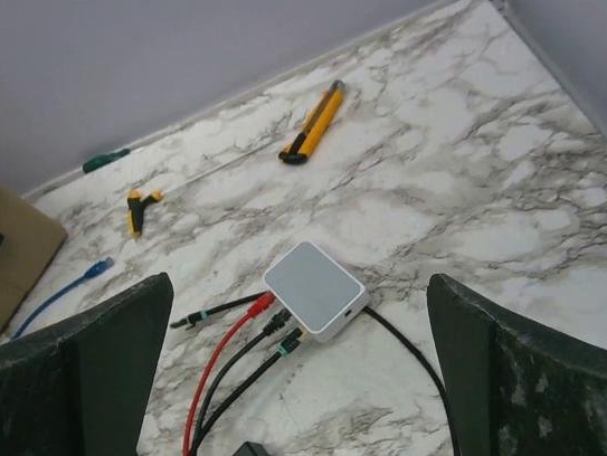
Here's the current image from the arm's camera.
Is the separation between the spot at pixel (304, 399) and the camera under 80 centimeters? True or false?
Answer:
true
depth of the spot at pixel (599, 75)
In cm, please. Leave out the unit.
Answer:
45.4
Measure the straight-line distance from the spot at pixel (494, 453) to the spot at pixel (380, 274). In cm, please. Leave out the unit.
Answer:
37.3
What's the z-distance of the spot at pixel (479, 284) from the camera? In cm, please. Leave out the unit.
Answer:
42.0
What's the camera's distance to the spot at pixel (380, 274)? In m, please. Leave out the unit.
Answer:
0.463
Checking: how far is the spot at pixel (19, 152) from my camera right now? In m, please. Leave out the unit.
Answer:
0.730
